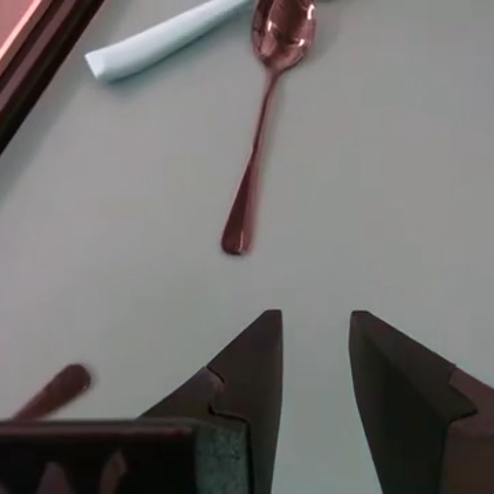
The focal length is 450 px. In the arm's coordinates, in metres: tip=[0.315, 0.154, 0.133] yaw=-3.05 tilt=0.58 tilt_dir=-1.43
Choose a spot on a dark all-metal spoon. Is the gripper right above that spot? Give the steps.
Dark all-metal spoon: at (283, 22)
Going straight down, the gripper lands at: (304, 344)
Error right in the picture ≈ -0.011 m
Error up in the picture ≈ 0.189 m
Picture right, in the arm's axes = (cos(yaw), sin(yaw)) = (cos(-3.05), sin(-3.05)) = (-0.996, -0.091)
Picture up, in the arm's axes = (-sin(yaw), cos(yaw)) = (0.091, -0.996)
Move = error right × picture right + error up × picture up = -0.011 × (-0.996, -0.091) + 0.189 × (0.091, -0.996) = (0.028, -0.187) m
Target = tip + move = (0.315, 0.154) + (0.028, -0.187) = (0.343, -0.033) m
Distance to move = √(0.028² + (-0.187)²) = 0.189 m
Lined up (within 0.02 m)? 0.189 ≥ 0.02, so no
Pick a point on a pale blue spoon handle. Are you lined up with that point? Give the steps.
Pale blue spoon handle: at (125, 56)
Going straight down, the gripper lands at: (304, 344)
Error right in the picture ≈ -0.105 m
Error up in the picture ≈ 0.166 m
Picture right, in the arm's axes = (cos(yaw), sin(yaw)) = (cos(-3.05), sin(-3.05)) = (-0.996, -0.091)
Picture up, in the arm's axes = (-sin(yaw), cos(yaw)) = (0.091, -0.996)
Move = error right × picture right + error up × picture up = -0.105 × (-0.996, -0.091) + 0.166 × (0.091, -0.996) = (0.120, -0.156) m
Target = tip + move = (0.315, 0.154) + (0.120, -0.156) = (0.435, -0.002) m
Distance to move = √(0.120² + (-0.156)²) = 0.197 m
Lined up (within 0.02 m)? 0.197 ≥ 0.02, so no
